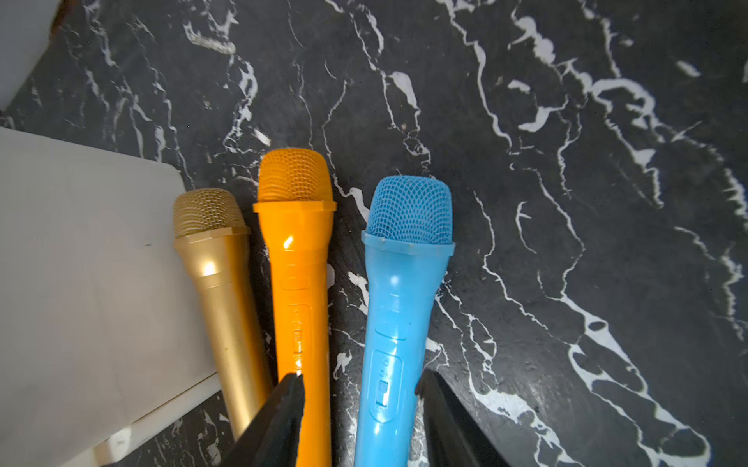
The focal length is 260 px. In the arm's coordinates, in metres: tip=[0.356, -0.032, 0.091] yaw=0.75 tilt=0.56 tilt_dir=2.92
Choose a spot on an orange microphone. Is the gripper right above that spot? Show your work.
Orange microphone: at (294, 208)
Where the gripper would land: (400, 342)
Error right in the picture ≈ -0.057 m
Error up in the picture ≈ 0.064 m
Picture right, in the arm's axes = (cos(yaw), sin(yaw)) = (cos(0.75), sin(0.75)) = (0.732, 0.682)
Picture up, in the arm's axes = (-sin(yaw), cos(yaw)) = (-0.682, 0.732)
Move = error right · picture right + error up · picture up = -0.057 · (0.732, 0.682) + 0.064 · (-0.682, 0.732) = (-0.085, 0.008) m
Goal = tip + move = (0.356, -0.032) + (-0.085, 0.008) = (0.271, -0.024) m
Distance to move = √((-0.085)² + 0.008²) = 0.085 m
Lined up (within 0.02 m)? 0.085 ≥ 0.02, so no
